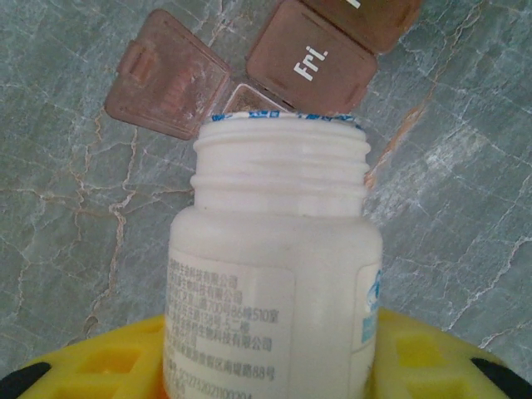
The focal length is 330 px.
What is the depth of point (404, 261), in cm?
15.4
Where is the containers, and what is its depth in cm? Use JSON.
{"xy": [312, 62], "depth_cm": 10.6}
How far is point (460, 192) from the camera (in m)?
0.146
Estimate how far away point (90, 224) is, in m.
0.141
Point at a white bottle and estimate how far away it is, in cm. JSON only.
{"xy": [278, 249], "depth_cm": 5.4}
